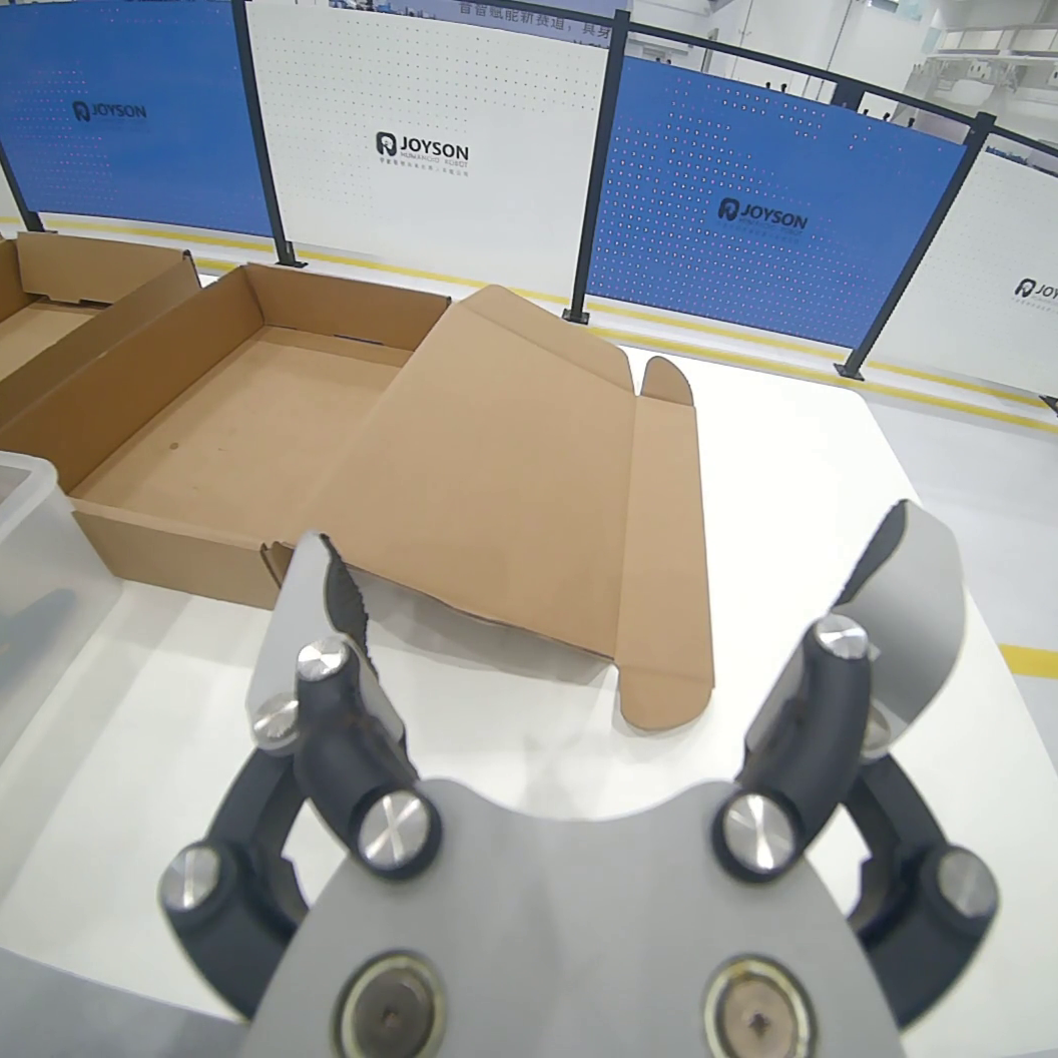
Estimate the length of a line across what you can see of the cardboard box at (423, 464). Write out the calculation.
Physical span: about 48.6 cm
Endpoints: (87, 366), (704, 546)
Apparent span = sqrt((704 - 87)^2 + (546 - 366)^2) = 643 px
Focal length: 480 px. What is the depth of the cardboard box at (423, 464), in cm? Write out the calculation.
Depth = focal length * physical span / apparent span = 480 * 48.6 / 643 = 36.3 cm
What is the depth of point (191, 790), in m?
0.221
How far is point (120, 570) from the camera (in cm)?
28.1
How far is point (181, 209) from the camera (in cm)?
223.7
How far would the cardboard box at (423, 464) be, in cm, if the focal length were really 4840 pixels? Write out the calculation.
Depth = focal length * physical span / apparent span = 4840 * 48.6 / 643 = 365.8 cm
